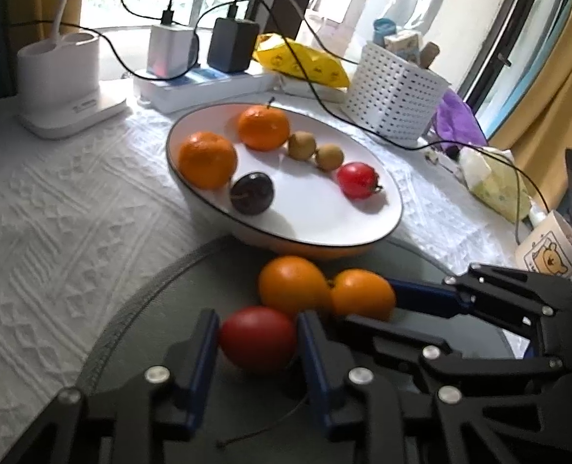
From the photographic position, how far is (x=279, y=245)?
149 millimetres

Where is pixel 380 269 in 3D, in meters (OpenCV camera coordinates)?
(0.066, 0.026, 0.201)

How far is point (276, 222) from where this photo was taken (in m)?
0.189

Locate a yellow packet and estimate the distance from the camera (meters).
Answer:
(305, 58), 0.355 meters

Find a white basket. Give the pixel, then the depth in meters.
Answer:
[395, 92], 0.313 meters

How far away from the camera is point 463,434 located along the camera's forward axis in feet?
0.177

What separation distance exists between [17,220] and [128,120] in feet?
0.473

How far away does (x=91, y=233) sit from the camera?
0.480 feet

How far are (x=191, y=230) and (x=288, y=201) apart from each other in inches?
2.81

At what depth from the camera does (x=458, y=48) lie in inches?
39.56

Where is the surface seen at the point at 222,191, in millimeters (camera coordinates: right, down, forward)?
(-40, -27, 188)

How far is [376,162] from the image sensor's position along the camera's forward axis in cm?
25.0

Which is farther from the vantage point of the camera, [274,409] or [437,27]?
[437,27]

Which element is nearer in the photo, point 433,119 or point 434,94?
point 434,94

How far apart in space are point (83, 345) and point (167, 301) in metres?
0.048

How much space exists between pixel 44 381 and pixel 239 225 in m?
0.121

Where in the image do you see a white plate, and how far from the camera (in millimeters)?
(307, 219), 202 millimeters

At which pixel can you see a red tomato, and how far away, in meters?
(256, 338), 0.109 meters

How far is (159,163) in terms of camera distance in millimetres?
206

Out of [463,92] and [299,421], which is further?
[463,92]

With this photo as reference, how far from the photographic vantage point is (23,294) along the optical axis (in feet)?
0.345
